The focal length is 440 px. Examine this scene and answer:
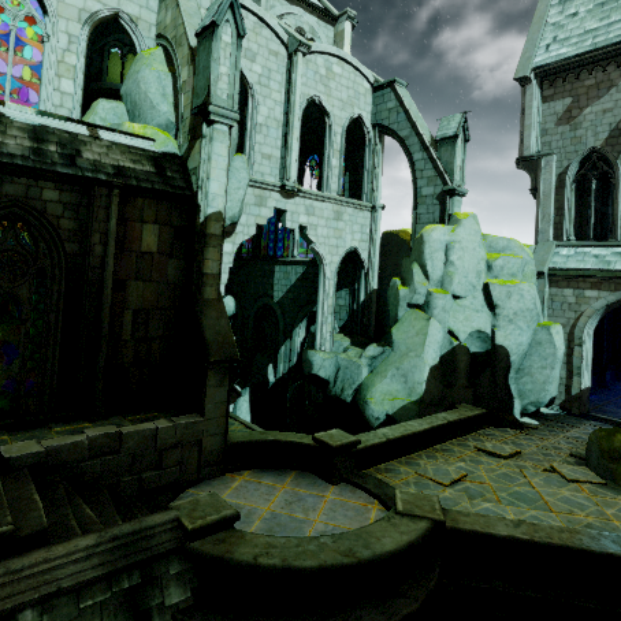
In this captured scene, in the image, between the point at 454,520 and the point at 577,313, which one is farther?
the point at 577,313

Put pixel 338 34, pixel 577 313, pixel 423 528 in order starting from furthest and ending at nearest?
pixel 338 34 > pixel 577 313 > pixel 423 528

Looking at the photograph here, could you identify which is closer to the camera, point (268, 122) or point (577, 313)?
point (268, 122)

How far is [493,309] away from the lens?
59.6 feet

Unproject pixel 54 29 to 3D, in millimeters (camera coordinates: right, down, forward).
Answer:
(-7946, -8699, 12359)

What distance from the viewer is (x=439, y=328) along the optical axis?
1774 centimetres

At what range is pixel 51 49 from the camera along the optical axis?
40.7 ft

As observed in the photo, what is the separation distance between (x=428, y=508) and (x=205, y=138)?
33.5 ft

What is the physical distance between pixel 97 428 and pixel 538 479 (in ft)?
37.9

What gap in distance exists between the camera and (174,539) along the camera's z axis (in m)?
7.55

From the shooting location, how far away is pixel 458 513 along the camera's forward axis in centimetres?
941

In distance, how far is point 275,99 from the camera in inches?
712

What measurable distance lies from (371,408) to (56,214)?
516 inches

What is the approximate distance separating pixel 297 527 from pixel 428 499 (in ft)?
9.19

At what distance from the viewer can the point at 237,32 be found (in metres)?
11.4

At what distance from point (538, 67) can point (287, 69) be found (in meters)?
12.5

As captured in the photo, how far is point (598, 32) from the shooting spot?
19.2 metres

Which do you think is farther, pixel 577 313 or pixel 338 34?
pixel 338 34

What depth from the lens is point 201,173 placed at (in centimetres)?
1144

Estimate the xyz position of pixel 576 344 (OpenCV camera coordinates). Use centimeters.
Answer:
(1159, 134, 1981)

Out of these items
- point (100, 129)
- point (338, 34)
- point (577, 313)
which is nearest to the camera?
point (100, 129)

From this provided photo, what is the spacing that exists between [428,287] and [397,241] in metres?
5.46

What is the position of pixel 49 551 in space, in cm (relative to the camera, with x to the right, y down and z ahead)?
(-372, 338, 656)
